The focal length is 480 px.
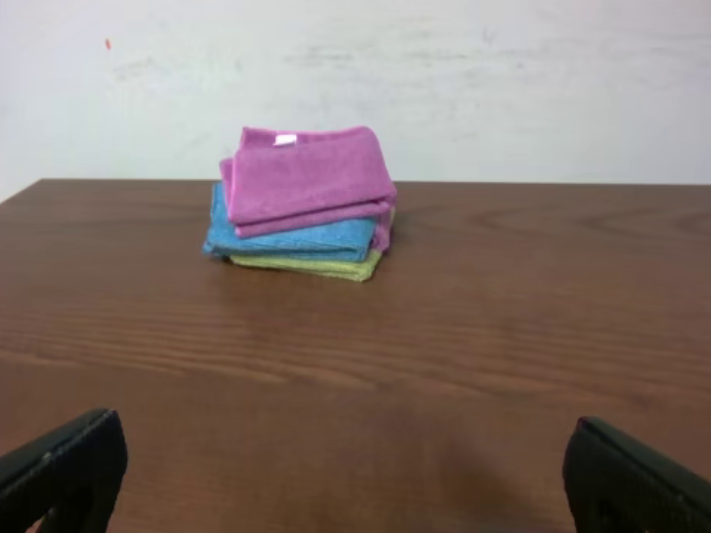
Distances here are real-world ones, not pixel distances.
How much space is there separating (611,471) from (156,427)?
0.290 meters

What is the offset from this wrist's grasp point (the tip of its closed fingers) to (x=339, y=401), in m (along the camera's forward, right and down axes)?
(0.220, -0.007, 0.055)

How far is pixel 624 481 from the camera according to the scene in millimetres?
77

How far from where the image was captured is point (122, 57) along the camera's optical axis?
61.2 centimetres

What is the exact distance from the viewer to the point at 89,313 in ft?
1.349

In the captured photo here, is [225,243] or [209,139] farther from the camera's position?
[209,139]

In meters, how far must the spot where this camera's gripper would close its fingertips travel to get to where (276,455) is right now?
0.208

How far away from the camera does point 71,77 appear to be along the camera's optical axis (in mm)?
635

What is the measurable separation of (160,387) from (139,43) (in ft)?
1.559

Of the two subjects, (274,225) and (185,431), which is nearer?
(185,431)

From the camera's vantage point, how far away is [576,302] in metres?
0.395

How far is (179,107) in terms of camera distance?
2.091 feet

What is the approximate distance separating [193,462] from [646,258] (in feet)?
1.370

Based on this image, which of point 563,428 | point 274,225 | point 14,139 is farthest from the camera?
point 14,139

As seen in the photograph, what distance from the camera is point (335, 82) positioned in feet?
1.951

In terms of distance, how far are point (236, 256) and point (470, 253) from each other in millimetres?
222

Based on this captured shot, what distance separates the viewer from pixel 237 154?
17.09 inches

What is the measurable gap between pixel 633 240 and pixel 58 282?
0.561 meters

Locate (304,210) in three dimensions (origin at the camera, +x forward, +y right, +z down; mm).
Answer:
(408, -44, -47)

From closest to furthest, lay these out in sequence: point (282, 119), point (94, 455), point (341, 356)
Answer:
point (94, 455) < point (341, 356) < point (282, 119)

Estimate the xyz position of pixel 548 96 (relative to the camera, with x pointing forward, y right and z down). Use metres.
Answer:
(0.572, 0.228, -0.200)

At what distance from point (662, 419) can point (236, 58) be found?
572 millimetres

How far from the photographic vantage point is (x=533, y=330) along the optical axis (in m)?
0.368

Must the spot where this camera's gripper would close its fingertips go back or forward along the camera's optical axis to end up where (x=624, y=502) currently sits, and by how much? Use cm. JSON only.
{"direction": "back", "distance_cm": 1.8}

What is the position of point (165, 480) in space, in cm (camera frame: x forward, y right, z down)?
(27.2, -11.0, 12.3)

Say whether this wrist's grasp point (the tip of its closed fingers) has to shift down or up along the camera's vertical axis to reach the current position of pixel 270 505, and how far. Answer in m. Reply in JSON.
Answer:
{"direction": "down", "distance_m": 0.095}

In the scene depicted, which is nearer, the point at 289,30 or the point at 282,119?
the point at 289,30
